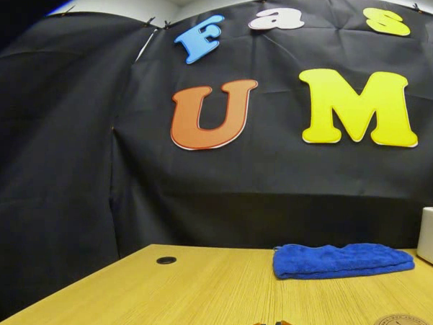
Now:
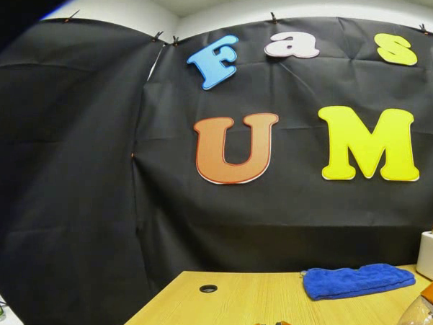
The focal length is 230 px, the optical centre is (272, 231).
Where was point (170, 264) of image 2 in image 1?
[141, 237]
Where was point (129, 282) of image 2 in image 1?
[100, 256]
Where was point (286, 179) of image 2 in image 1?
[262, 143]
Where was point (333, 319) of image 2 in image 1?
[296, 301]
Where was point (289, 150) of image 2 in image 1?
[268, 114]
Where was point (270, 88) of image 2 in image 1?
[252, 57]
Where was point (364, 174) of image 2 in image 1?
[352, 137]
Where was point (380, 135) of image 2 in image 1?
[369, 96]
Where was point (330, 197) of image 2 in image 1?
[312, 162]
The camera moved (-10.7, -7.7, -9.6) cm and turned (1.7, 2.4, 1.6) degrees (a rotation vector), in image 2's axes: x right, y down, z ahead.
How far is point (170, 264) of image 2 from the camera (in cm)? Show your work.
Same point in image 1: (141, 237)
Lens distortion: too large to triangulate
Depth: about 80.4 cm
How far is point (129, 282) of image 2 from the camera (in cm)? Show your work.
Same point in image 1: (100, 256)
Lens distortion: too large to triangulate
Depth: about 72.2 cm
